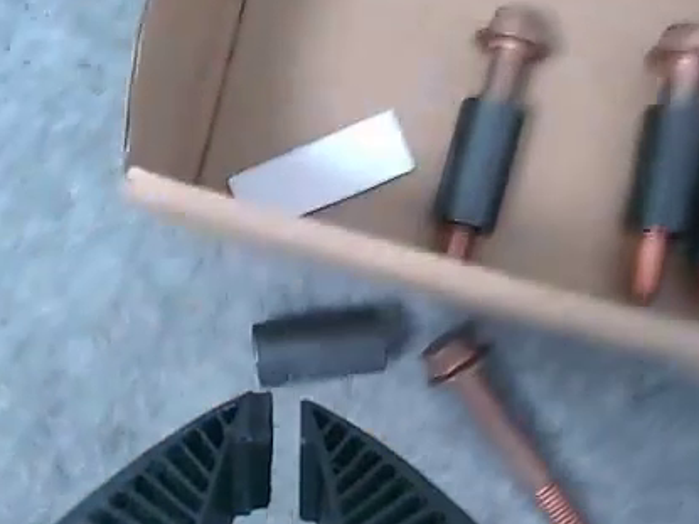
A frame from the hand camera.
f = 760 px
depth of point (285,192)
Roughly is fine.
About 8 inches

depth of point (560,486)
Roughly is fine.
About 8 inches

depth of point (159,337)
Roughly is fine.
About 8 inches

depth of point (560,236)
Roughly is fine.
About 9 inches

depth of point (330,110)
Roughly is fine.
About 9 inches

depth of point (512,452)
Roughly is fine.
About 8 inches

